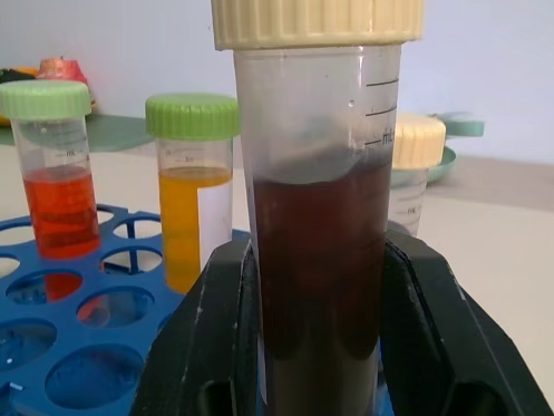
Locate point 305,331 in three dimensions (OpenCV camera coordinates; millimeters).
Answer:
(5, 23, 82)

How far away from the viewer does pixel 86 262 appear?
197 millimetres

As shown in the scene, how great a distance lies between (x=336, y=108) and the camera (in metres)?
0.07

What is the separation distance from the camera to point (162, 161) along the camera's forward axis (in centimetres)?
16.6

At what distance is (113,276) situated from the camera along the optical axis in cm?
18.8

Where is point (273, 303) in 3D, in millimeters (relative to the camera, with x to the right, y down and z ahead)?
(-1, 18, 83)

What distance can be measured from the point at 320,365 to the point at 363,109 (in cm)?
4.8

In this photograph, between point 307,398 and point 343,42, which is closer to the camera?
point 343,42

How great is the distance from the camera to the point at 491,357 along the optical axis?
0.197 ft

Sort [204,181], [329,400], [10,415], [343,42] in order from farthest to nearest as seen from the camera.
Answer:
[204,181] > [10,415] > [329,400] > [343,42]

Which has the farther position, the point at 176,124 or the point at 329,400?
the point at 176,124

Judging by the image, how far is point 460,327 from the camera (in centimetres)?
6.3

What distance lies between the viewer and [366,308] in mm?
82

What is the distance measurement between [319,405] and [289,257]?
0.108 feet

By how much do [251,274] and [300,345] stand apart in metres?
0.02

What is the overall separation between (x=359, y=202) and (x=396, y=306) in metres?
0.02

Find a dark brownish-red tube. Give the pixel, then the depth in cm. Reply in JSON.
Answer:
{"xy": [319, 288], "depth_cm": 7.8}

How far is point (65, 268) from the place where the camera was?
192 millimetres
